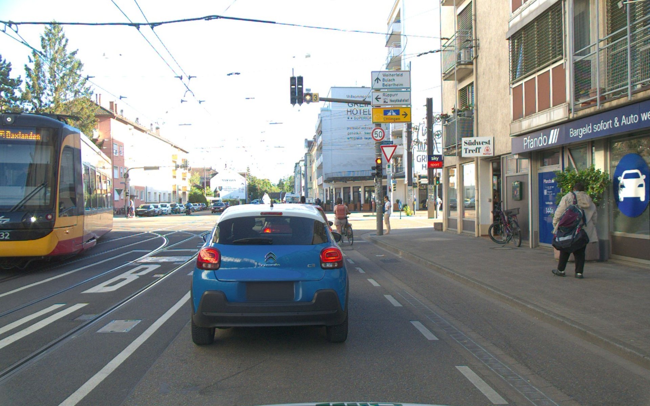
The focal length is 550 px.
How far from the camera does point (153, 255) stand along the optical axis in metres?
15.7

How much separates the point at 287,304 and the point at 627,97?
304 inches

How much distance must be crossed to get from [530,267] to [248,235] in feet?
23.5

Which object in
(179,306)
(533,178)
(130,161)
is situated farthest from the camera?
(130,161)

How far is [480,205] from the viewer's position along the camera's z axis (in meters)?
19.0

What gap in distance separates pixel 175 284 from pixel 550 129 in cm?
908

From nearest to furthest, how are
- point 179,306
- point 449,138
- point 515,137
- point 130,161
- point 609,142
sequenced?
point 179,306, point 609,142, point 515,137, point 449,138, point 130,161

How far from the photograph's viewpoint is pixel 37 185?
42.7 ft

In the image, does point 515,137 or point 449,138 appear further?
point 449,138

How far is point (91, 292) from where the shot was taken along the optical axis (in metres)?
9.32

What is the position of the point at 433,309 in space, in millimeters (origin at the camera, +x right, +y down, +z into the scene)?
(1503, 1530, 7993)

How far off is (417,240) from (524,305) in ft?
36.1

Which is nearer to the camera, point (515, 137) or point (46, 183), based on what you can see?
point (46, 183)

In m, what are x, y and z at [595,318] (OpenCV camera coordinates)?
(3.18, 1.35, 6.55)

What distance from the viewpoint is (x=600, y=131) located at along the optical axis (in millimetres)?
10883

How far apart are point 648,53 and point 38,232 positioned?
1251cm

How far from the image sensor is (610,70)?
449 inches

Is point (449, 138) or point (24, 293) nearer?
point (24, 293)

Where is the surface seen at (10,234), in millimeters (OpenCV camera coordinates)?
(-6838, 722, 11696)

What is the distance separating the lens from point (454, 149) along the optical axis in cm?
1998

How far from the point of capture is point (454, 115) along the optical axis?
764 inches

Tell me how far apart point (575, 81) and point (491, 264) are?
13.6 feet

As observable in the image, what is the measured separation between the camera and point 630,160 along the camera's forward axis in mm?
10841
